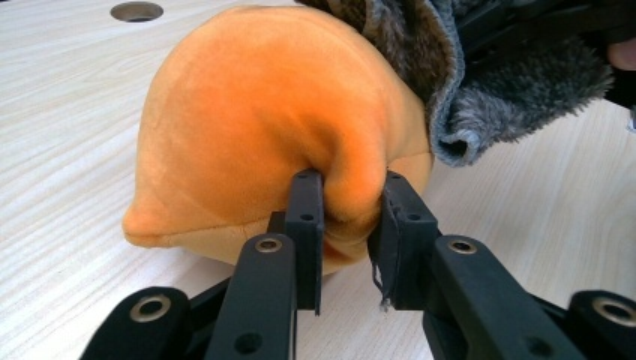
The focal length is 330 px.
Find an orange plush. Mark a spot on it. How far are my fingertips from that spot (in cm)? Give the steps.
Where the fingertips would meet: pixel (345, 201), depth: about 11.4 cm
Orange plush: pixel (279, 99), depth: about 9.4 cm
Ahead = object depth - fingertip depth = 9.4 - 11.4 = -2.0 cm
Right of the fingertips: about -2.1 cm
Down from the fingertips: about -3.1 cm
Straight-line distance = sqrt(ahead^2 + right^2 + down^2) = sqrt((-2.0)^2 + (-2.1)^2 + (-3.1)^2) = 4.2 cm
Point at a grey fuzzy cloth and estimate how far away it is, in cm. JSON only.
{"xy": [489, 108], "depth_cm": 12.8}
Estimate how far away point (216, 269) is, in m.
0.166
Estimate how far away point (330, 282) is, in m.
0.170
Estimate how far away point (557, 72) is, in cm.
12.4
